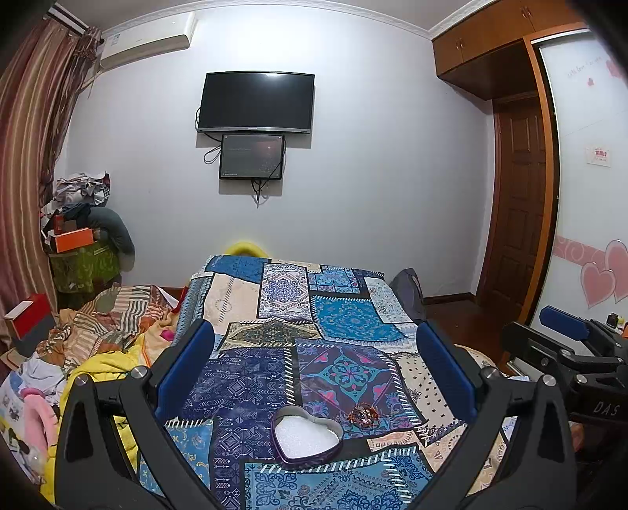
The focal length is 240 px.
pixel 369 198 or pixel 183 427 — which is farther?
pixel 369 198

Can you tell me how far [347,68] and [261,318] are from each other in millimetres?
1705

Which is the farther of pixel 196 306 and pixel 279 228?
pixel 279 228

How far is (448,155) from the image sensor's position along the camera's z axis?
64.68 inches

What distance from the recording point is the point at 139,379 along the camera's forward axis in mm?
58

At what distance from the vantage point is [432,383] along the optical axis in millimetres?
372

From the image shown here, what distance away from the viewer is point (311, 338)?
535 millimetres

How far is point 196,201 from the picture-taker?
4.694 ft

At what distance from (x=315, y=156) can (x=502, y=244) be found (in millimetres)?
1734

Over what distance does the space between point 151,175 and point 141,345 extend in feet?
4.282

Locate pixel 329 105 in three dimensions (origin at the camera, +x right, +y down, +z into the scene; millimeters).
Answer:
(97, -1000, 1412)

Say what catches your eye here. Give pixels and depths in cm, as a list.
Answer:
- heart-shaped purple tin [307,436]: 25.6 cm
- patchwork cloth [345,314]: 76.3 cm

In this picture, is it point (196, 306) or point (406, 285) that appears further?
point (406, 285)

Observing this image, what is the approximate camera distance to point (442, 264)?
1.888 metres

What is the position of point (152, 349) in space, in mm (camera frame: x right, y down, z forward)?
(-412, 245, 473)

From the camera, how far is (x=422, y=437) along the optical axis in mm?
264

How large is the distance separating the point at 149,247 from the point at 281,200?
101.5 centimetres

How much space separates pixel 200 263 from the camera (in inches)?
60.56
